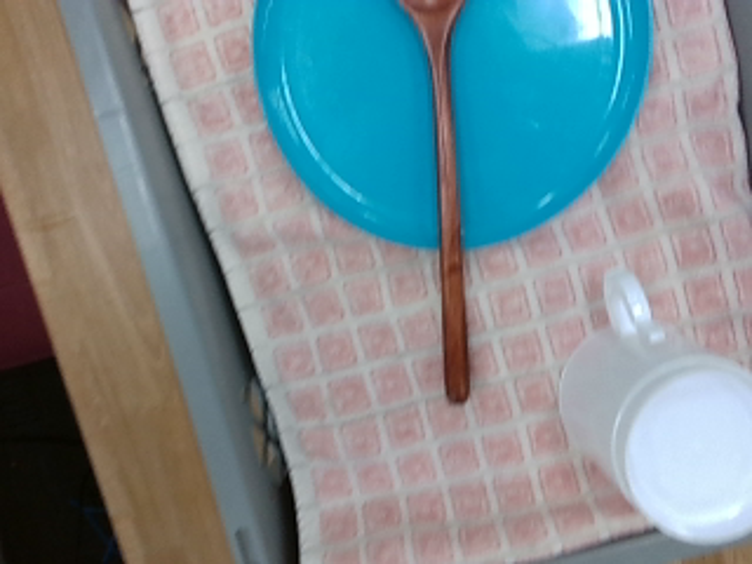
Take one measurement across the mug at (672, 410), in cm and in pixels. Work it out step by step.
True span ≈ 6.3 cm
Edges: (612, 481), (719, 356)
Span in pixels = √((719 - 612)² + (481 - 356)²) = 165 px
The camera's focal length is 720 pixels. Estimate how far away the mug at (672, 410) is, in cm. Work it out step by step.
Distance from the camera = focal length × true span / span in pixels = 720 × 6.3 / 165 = 27.5 cm
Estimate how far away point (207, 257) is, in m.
0.36
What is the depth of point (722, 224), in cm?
32.9
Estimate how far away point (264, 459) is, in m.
0.37
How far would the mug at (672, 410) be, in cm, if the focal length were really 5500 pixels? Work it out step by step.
Distance from the camera = focal length × true span / span in pixels = 5500 × 6.3 / 165 = 210.0 cm
